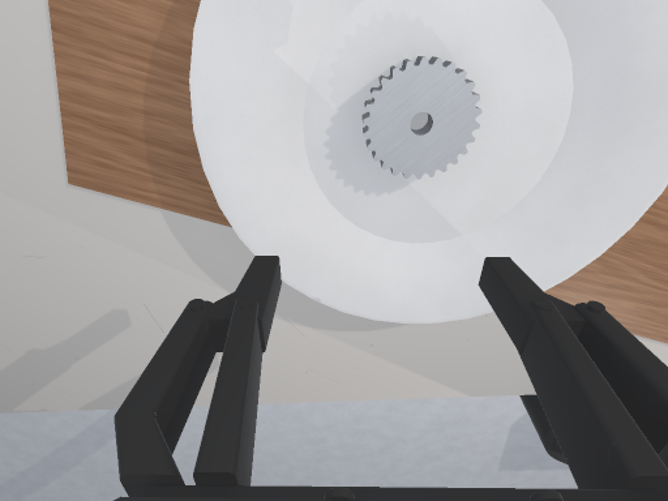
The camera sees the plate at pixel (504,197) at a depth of 18.9 centimetres.
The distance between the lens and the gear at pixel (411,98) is 15.4 centimetres.
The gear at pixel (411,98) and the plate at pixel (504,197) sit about 7.7 centimetres from each other.
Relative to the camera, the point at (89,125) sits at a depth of 17.8 centimetres.
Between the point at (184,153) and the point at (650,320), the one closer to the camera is the point at (184,153).
